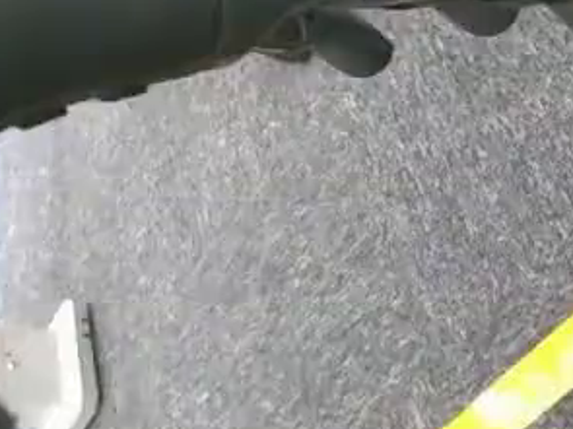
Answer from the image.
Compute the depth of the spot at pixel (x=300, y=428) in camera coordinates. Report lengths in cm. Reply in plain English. 83.0 centimetres.
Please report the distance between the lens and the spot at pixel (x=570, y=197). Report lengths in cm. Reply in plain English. Maybe 61.2 centimetres.
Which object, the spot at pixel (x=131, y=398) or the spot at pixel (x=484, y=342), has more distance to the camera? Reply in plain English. The spot at pixel (x=131, y=398) is the farther one.
